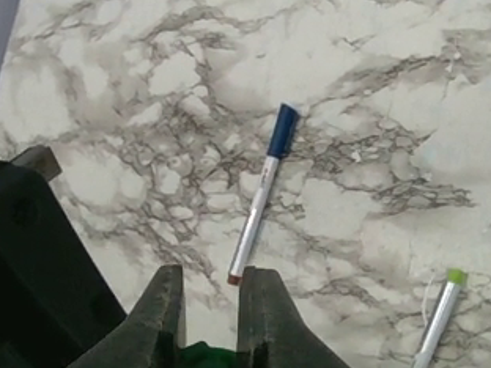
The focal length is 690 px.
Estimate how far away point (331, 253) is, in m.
0.477
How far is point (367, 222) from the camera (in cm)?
46.6
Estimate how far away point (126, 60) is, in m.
0.641
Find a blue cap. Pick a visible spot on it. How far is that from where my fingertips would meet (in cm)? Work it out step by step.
Where the fingertips would meet: at (220, 280), depth: about 14.9 cm
Blue cap: at (282, 140), depth: about 51.2 cm
Ahead = object depth - fingertip depth = 51.2 - 14.9 = 36.3 cm
Right of the fingertips: about 2.9 cm
Down from the fingertips: about -6.0 cm
Distance = sqrt(ahead^2 + right^2 + down^2) = sqrt(36.3^2 + 2.9^2 + (-6.0)^2) = 36.9 cm
